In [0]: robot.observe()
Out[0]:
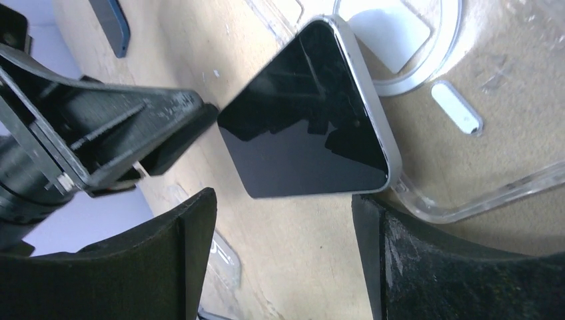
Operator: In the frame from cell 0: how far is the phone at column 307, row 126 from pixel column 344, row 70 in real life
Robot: Roughly 3.7 centimeters
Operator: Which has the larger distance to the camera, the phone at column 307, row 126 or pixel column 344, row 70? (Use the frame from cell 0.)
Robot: The phone at column 307, row 126
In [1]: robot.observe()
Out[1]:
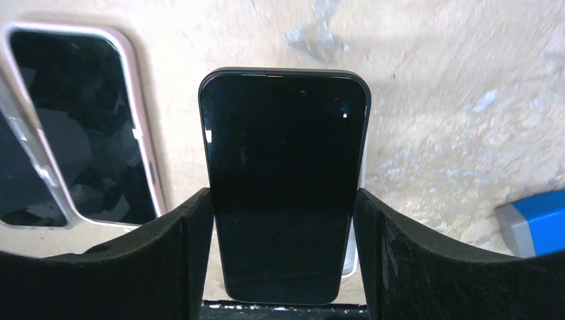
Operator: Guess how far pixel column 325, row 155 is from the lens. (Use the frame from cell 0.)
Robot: Roughly 13.5 centimeters
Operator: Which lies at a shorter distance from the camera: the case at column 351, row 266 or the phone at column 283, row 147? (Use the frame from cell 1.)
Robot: The phone
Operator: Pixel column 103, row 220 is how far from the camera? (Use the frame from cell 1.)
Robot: Roughly 23.9 centimeters
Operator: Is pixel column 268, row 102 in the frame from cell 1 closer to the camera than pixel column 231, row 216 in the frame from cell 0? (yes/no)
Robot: Yes
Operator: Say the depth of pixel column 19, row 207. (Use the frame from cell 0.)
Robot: Roughly 19.2 centimeters
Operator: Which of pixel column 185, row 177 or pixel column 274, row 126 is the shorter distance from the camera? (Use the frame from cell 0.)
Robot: Pixel column 274, row 126
